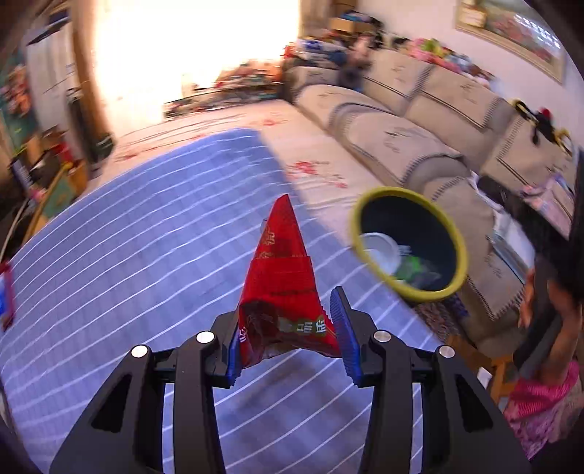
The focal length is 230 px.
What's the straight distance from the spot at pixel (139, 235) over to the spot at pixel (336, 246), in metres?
Best guess: 0.239 meters.

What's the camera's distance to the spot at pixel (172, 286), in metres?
Maybe 0.200 meters.

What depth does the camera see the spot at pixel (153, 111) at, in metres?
The depth is 1.855 meters.

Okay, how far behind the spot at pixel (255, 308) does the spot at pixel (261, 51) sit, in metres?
I'd say 1.794 meters.

